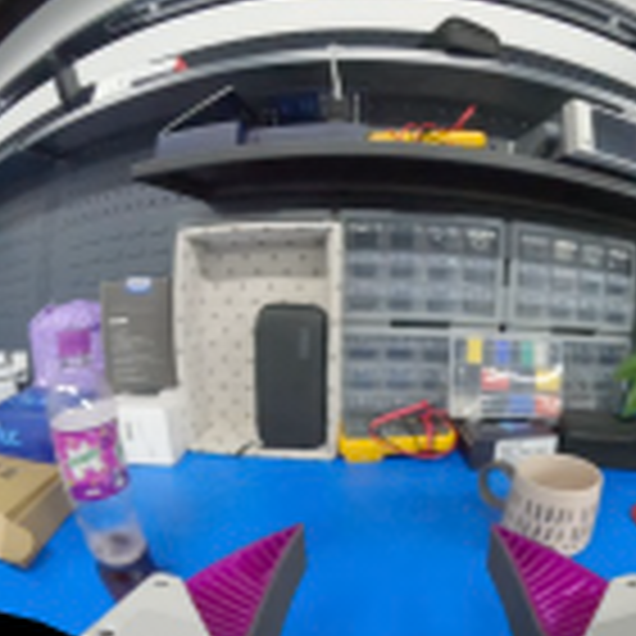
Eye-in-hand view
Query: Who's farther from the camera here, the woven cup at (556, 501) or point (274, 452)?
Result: The more distant is point (274, 452).
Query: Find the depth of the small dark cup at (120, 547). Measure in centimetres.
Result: It's 24.7 centimetres away.
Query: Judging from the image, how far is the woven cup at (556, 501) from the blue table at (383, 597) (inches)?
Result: Looks like 7.0 inches.
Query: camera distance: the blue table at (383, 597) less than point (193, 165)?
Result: Yes
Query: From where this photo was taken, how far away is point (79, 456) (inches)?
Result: 9.1 inches, roughly.
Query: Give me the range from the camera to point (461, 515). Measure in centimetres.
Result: 39.5 centimetres.
